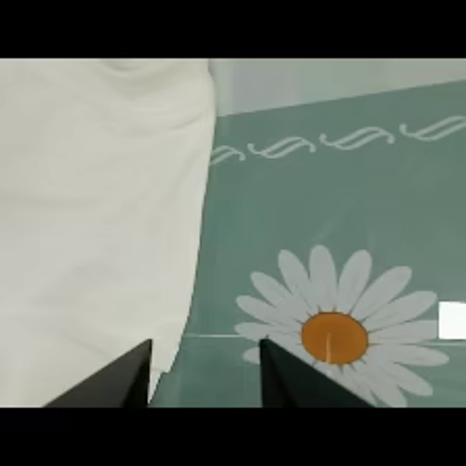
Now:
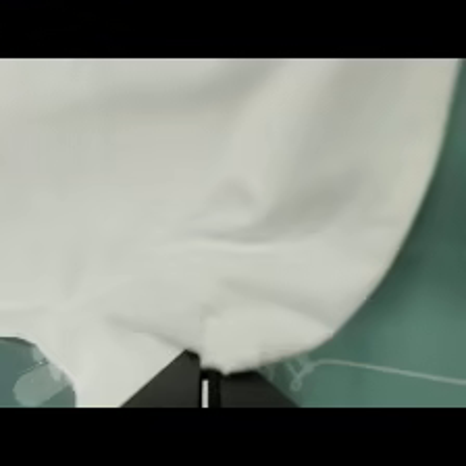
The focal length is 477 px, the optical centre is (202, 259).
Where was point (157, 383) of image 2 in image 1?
on the gripper
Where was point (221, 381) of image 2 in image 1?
on the gripper
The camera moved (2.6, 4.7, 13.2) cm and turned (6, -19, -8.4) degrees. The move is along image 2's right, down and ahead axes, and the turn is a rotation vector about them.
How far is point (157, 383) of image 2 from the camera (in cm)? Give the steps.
Match in image 1: it moves with the camera, so can't triangulate
Depth by eye ≈ 14.7 cm
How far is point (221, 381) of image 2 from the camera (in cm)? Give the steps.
Match in image 1: it moves with the camera, so can't triangulate
Depth by eye ≈ 15.4 cm
